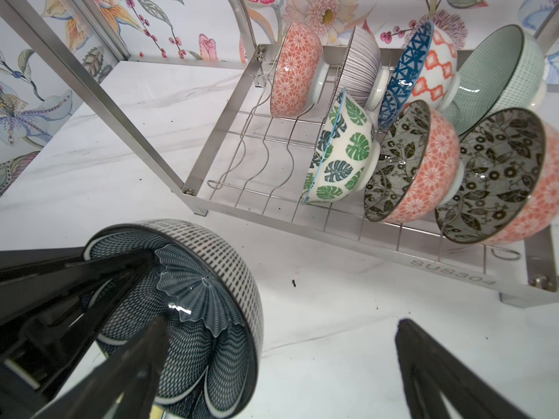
* **end effector lateral offset to the dish rack near (244, 181):** 49 mm left
* **forward gap from the gripper tips along the approach axis to the bowl near (517, 156):** 152 mm
* **the bowl near (517, 156) vertical alignment error from the gripper axis, hand camera:** 20 mm up
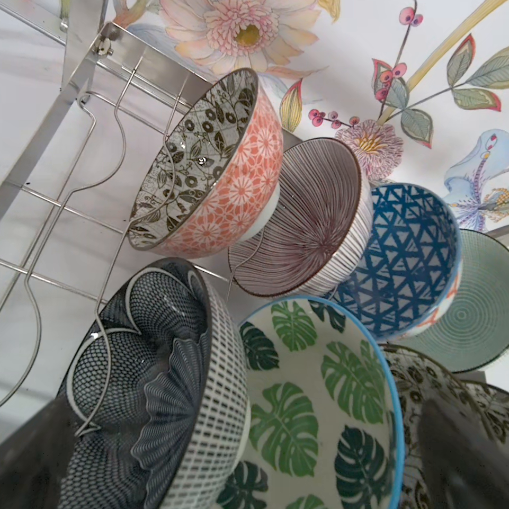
* **end effector lateral offset to the striped bowl near (304, 252):** 49 mm right
* **forward gap from the gripper tips along the approach axis to the striped bowl near (304, 252):** 165 mm
* **the green leaf bowl near (311, 495) vertical alignment error from the gripper axis, hand camera:** 116 mm down
